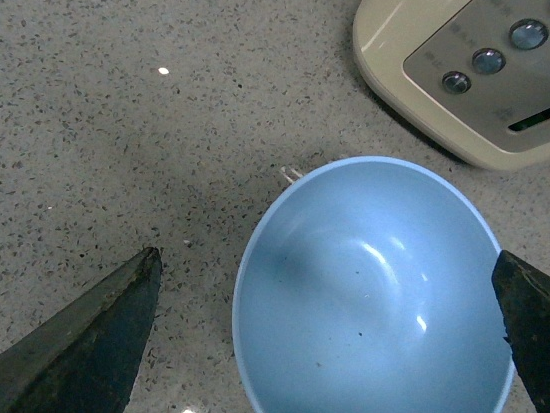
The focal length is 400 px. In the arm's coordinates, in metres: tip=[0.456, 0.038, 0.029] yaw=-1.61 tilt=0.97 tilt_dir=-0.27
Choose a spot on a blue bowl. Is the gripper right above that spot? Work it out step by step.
Blue bowl: pixel (367, 315)
Where the gripper would land: (232, 311)
Offset right in the image ≈ 0.074 m
Offset up in the image ≈ 0.001 m
Image right, in the arm's axes = (cos(yaw), sin(yaw)) = (cos(-1.61), sin(-1.61)) = (-0.039, -0.999)
Image up, in the arm's axes = (-sin(yaw), cos(yaw)) = (0.999, -0.039)
Move = offset right × image right + offset up × image up = 0.074 × (-0.039, -0.999) + 0.001 × (0.999, -0.039) = (-0.002, -0.074) m
New position = tip + move = (0.456, 0.038) + (-0.002, -0.074) = (0.454, -0.036) m
Distance to move = √((-0.002)² + (-0.074)²) = 0.074 m
Lined up (within 0.02 m)? 0.074 ≥ 0.02, so no
